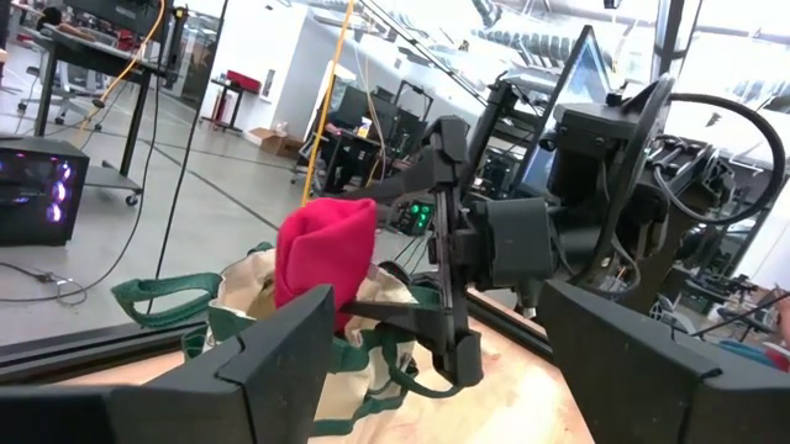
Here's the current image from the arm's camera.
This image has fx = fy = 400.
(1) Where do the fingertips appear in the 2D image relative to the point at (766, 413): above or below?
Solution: Above.
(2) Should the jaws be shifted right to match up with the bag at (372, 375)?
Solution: Nope.
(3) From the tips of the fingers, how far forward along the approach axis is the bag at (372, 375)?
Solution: 10.4 centimeters forward.
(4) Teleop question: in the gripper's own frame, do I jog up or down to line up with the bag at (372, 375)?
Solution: Down.
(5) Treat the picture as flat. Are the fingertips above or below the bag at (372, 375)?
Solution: Above.
